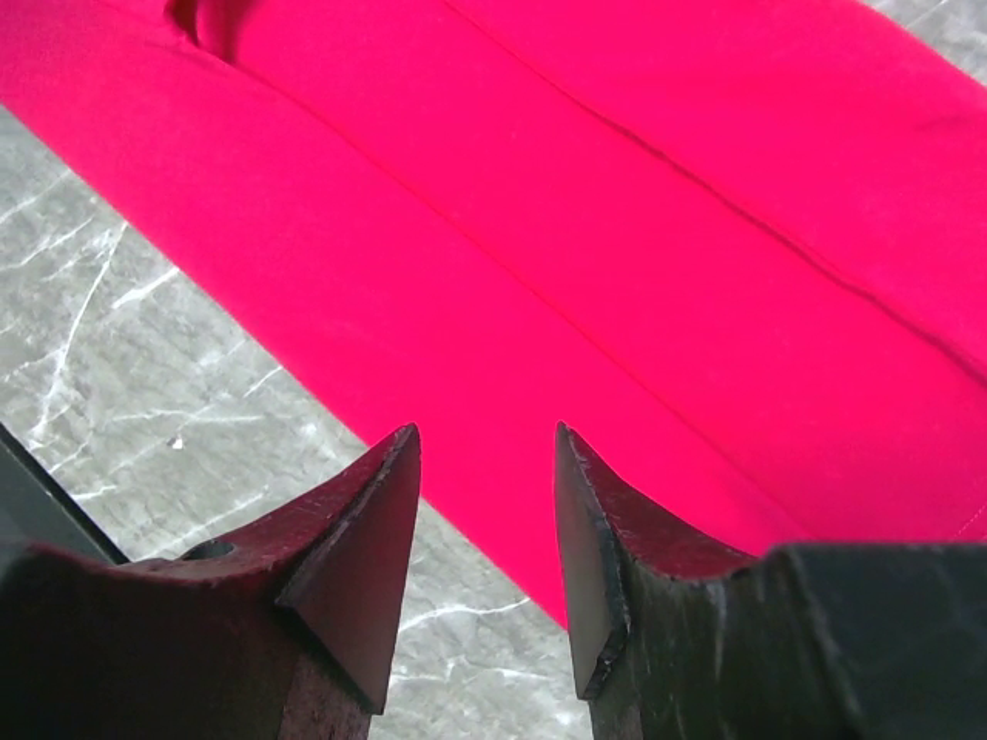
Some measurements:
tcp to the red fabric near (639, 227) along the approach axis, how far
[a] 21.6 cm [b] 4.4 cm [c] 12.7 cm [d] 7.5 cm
c
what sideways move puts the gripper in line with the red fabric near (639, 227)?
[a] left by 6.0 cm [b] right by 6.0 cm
b
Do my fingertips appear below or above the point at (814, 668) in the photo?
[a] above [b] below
a
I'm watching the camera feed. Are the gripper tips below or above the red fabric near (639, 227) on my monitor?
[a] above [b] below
b
